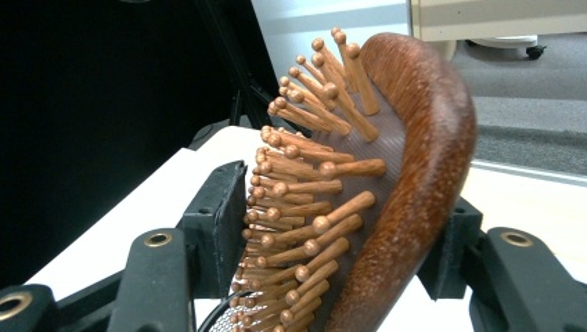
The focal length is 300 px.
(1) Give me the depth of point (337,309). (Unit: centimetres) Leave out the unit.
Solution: 7.1
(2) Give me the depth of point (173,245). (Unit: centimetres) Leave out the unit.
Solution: 6.7
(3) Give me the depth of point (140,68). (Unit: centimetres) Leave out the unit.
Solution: 121.0
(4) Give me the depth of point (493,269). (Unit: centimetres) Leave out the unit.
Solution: 6.4
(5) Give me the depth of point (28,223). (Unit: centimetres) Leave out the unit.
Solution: 102.3
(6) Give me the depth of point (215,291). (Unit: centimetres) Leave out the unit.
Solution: 7.8
